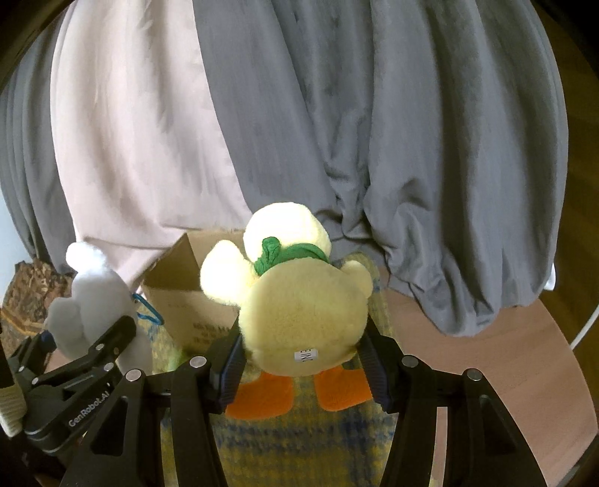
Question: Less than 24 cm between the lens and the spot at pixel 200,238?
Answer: No

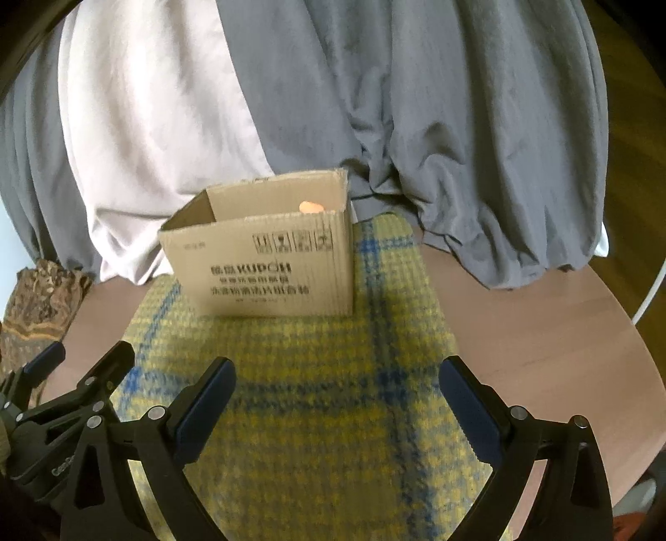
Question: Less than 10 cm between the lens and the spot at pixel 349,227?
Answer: No

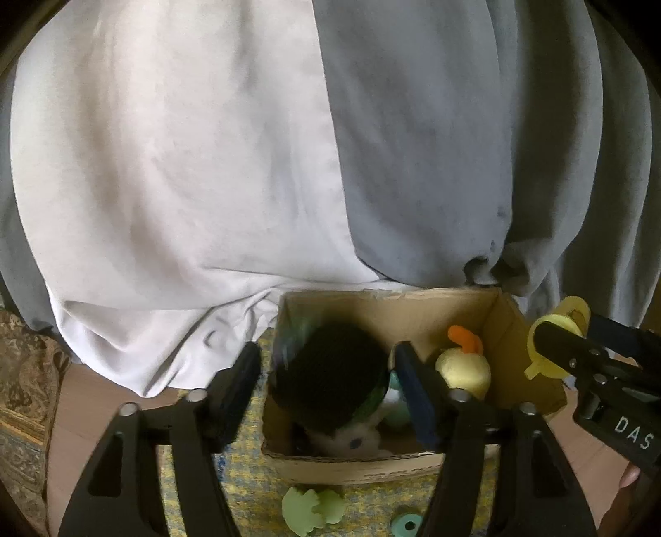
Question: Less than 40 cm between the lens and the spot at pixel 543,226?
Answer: Yes

